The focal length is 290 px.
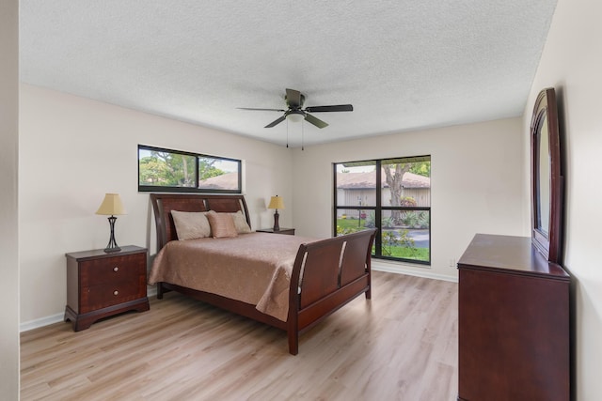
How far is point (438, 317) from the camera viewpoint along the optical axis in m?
3.05

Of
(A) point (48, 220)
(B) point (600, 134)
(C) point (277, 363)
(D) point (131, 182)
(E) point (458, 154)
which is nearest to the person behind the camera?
(B) point (600, 134)

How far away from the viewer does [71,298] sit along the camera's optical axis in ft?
9.73

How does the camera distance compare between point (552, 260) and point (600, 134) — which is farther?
point (552, 260)

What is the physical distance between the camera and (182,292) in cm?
344

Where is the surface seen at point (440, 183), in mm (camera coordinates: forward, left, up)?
(4484, -2184, 265)

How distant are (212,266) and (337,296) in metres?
1.35

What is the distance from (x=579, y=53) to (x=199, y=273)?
3343 mm

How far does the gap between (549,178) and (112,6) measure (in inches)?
108

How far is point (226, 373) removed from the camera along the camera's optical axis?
2121 millimetres

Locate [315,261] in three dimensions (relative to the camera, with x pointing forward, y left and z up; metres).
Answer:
(2.57, -0.13, -0.55)

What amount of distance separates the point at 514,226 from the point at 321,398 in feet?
11.7

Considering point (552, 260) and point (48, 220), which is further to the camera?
point (48, 220)

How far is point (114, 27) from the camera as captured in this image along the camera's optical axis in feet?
6.30

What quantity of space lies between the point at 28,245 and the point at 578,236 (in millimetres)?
4250

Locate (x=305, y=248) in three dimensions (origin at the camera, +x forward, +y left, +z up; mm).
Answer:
(2361, -35, -395)

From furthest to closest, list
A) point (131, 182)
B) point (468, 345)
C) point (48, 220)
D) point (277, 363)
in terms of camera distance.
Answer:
point (131, 182) → point (48, 220) → point (277, 363) → point (468, 345)

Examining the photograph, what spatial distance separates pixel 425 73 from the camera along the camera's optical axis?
101 inches

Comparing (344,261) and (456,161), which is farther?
(456,161)

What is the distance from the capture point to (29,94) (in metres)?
2.85

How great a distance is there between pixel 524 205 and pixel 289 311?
3.13 metres

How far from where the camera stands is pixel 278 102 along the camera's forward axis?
3.33 metres

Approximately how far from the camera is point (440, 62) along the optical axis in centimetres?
236
